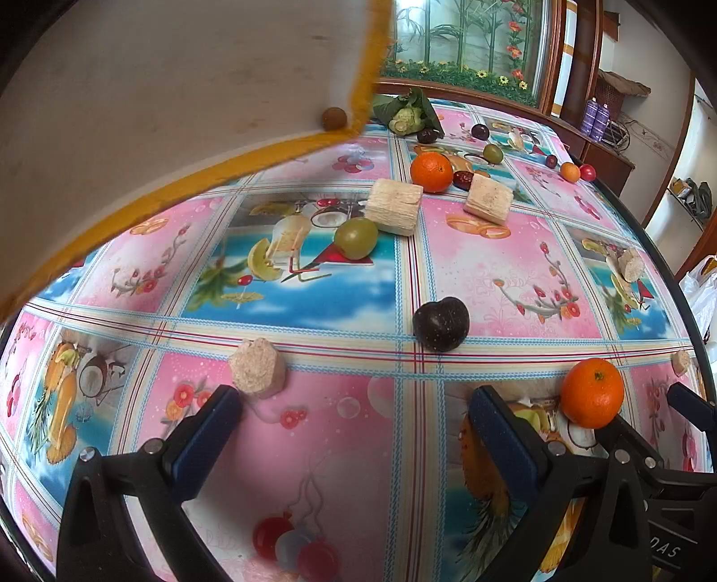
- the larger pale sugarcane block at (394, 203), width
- ~0.030 m
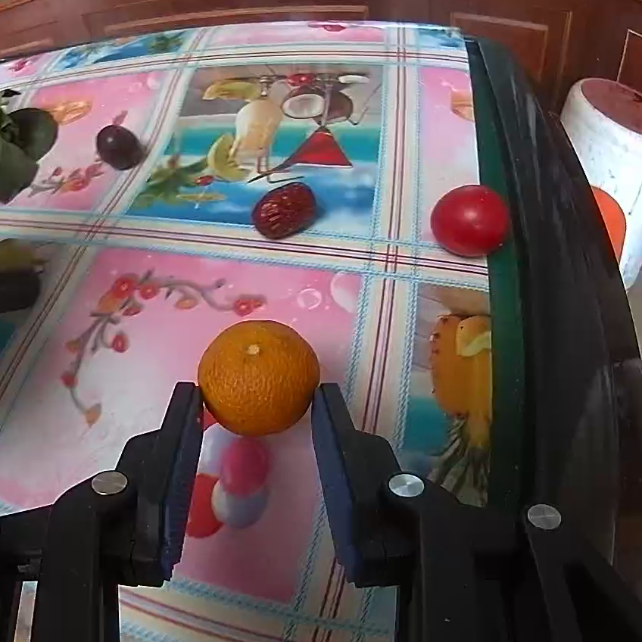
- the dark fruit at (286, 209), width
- ~0.021 m
